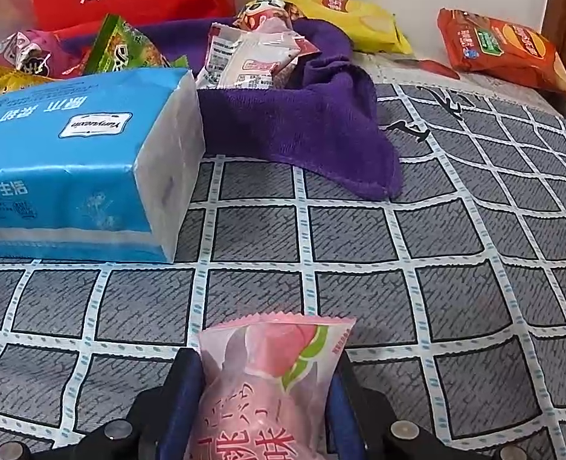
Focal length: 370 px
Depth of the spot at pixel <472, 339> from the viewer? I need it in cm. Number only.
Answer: 12.6
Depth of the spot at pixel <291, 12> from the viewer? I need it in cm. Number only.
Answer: 28.8
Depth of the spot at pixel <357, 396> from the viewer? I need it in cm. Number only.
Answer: 8.5
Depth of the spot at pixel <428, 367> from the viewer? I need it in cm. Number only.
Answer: 11.9
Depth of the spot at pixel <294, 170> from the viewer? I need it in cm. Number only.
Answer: 19.7
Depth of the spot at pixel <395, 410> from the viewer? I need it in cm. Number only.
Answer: 10.8
